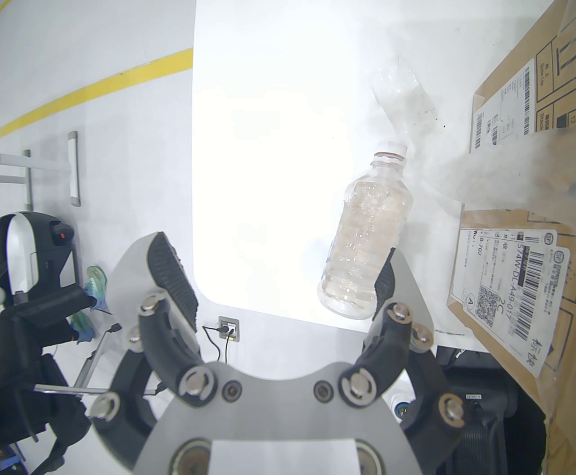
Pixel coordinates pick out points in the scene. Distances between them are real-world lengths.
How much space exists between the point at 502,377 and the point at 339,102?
0.793 metres

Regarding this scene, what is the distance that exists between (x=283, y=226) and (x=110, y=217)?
4.564 ft

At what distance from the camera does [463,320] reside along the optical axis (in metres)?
0.199

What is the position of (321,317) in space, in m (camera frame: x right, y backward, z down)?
(0.055, -0.288, 0.106)

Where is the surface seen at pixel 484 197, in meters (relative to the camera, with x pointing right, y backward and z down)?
(0.209, -0.209, -0.042)

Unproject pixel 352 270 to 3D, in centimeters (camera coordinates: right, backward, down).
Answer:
(7.1, -21.1, 3.1)

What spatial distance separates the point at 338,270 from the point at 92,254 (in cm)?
168.5

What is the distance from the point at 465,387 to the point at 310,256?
0.645 meters

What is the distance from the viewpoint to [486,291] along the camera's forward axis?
0.166 metres

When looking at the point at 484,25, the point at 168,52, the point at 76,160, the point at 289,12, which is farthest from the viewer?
the point at 76,160

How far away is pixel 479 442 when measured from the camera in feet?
1.591

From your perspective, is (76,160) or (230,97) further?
(76,160)

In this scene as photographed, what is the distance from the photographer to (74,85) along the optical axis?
1.259 meters

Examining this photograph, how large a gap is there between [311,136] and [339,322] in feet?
0.792

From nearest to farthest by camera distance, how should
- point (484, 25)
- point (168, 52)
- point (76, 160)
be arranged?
point (484, 25)
point (168, 52)
point (76, 160)

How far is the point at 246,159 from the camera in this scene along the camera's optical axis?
0.981 ft

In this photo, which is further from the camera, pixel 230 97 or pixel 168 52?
pixel 168 52

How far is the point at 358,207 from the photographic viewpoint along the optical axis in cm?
20.7

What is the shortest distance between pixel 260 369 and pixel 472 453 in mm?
808

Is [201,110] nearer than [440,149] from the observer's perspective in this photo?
No

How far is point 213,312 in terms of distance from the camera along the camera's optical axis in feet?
3.535

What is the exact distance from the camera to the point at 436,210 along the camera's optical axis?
0.767 feet

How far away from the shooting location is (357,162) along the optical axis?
10.03 inches
